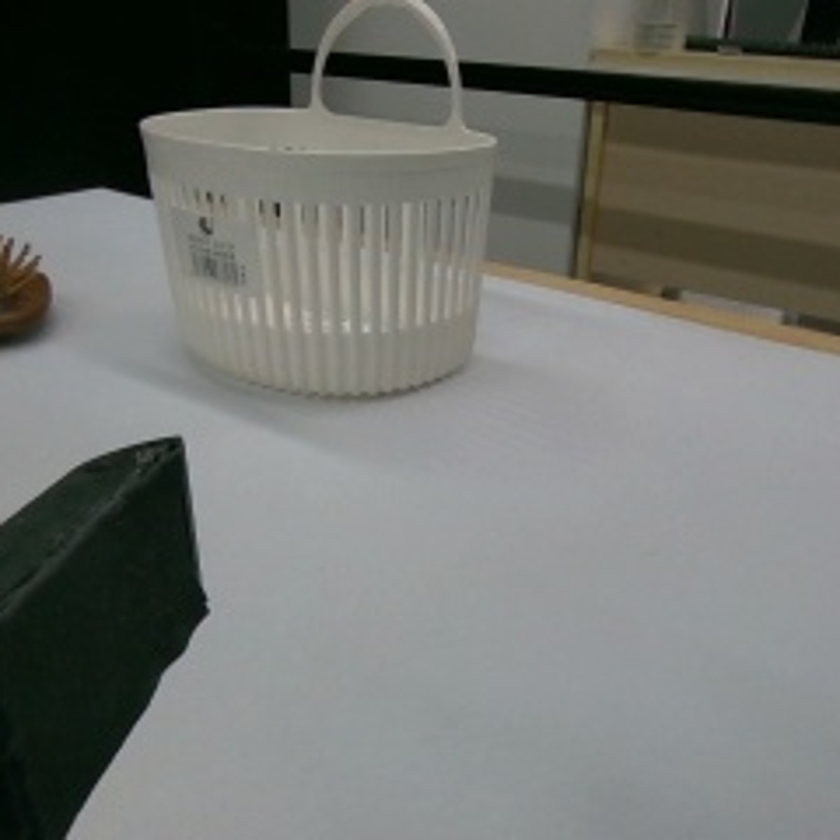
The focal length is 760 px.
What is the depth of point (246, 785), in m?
0.159
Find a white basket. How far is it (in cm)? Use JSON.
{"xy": [320, 204], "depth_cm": 27.9}
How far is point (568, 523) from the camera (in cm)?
25.0
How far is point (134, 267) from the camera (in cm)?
47.8
